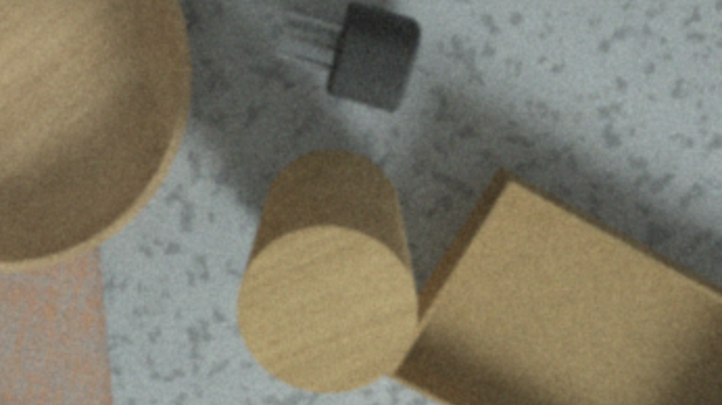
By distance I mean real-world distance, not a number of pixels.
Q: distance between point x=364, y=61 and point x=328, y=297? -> 7.1 cm.
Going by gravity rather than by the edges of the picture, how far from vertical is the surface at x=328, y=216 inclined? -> 0°.
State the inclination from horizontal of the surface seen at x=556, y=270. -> 0°.
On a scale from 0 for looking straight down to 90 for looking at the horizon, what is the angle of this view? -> 18°.
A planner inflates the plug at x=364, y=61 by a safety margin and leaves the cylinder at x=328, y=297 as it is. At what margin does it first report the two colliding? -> 2.1 cm.
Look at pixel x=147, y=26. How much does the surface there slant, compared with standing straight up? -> 56°.
